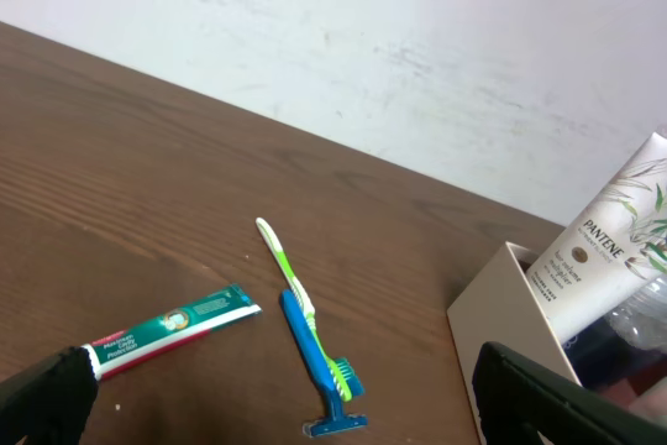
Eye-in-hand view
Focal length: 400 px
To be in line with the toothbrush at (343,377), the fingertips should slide 5 cm right.
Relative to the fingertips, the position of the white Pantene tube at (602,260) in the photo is higher.
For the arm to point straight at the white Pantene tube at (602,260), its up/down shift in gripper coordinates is 6 cm down.
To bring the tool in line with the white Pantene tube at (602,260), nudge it right.
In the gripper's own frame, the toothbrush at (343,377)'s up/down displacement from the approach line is 14 cm down.
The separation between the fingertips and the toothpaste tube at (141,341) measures 17 cm.
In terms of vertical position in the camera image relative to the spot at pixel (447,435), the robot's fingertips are further up.
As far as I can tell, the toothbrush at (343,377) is 27 cm from the camera.
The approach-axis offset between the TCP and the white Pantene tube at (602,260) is 14 cm.
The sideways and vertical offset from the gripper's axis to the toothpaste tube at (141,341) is 8 cm left and 10 cm down.
